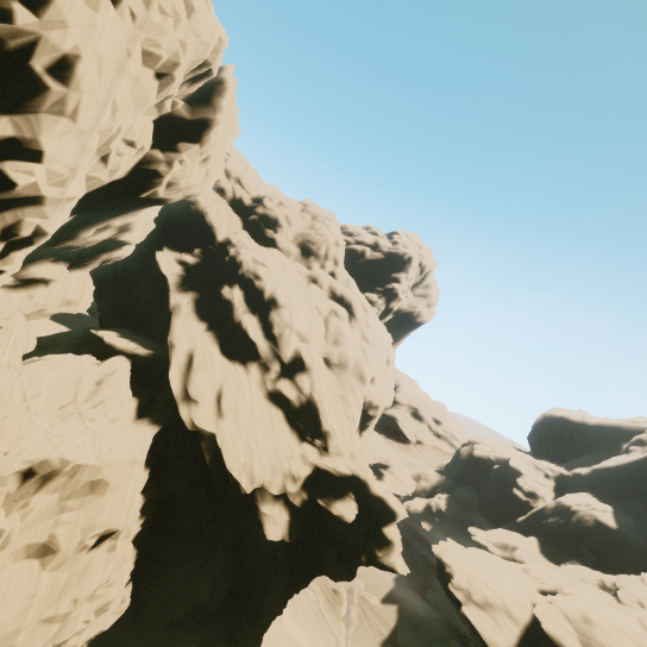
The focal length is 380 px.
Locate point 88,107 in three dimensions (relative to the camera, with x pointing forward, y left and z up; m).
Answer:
(13.26, 8.22, 7.57)

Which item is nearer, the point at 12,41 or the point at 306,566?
the point at 12,41

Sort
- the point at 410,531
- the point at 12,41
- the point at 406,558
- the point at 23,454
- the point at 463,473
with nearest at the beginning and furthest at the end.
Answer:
the point at 12,41, the point at 23,454, the point at 406,558, the point at 410,531, the point at 463,473

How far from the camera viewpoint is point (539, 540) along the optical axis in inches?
1979

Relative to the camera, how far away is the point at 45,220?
14205mm

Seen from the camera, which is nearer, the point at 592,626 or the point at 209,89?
the point at 209,89

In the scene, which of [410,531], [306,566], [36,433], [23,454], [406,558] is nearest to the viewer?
[23,454]

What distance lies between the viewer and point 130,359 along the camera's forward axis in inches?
1048

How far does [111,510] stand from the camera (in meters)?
18.3

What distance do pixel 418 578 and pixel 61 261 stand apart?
5797 centimetres

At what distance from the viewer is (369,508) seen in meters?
27.3

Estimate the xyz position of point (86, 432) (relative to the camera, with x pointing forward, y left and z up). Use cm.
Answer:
(1893, 1162, -531)

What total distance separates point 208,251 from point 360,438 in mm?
23773

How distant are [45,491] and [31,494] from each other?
0.86m

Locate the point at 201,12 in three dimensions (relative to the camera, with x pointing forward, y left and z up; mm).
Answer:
(16742, 5438, 13893)

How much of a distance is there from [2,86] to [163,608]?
2546cm

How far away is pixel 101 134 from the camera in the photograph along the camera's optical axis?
15.2 meters

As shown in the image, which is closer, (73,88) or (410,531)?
(73,88)

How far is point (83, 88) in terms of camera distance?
41.5 feet

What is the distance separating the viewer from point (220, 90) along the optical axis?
21.9 meters

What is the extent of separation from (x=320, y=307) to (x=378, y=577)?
40.3 metres

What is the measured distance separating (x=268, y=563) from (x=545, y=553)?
40.1 m

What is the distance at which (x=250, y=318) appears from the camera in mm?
31452
